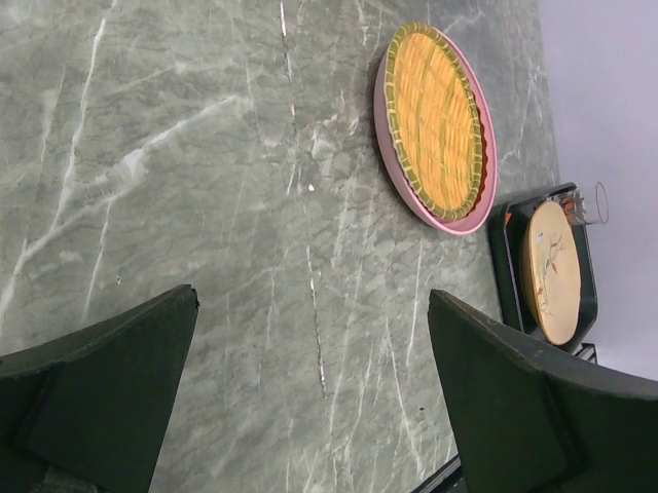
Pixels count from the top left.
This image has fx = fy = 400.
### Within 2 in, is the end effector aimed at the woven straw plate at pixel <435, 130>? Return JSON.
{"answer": false}

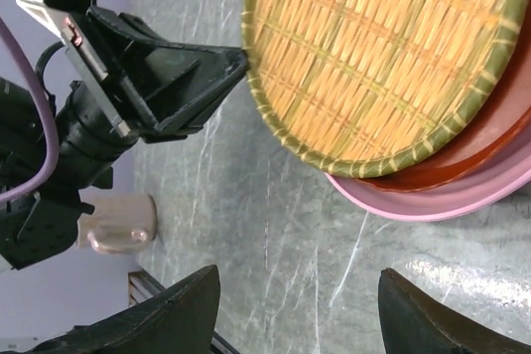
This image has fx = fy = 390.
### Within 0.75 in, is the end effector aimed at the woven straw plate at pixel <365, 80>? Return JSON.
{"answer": false}

